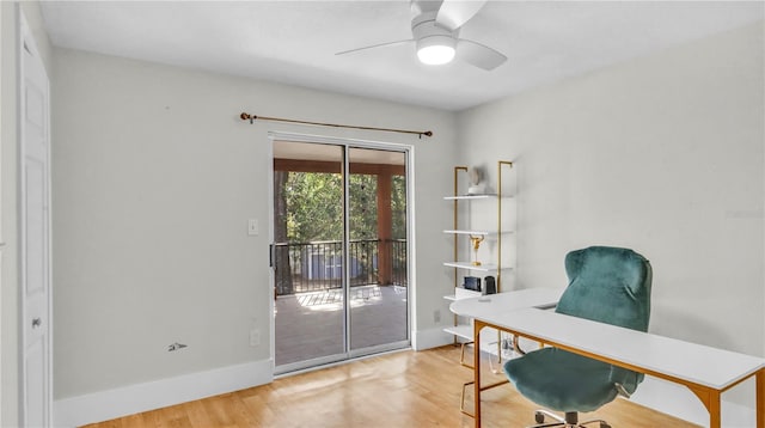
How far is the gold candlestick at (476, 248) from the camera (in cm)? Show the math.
Edge pixels: (477, 235), (477, 266)
Physical size ≈ 29.4 cm
Size in pixels = 266 - 235 = 31 px
Focal length ≈ 420 px
Depth = focal length · physical size / size in pixels = 420 · 29.4 / 31 = 398.3 cm
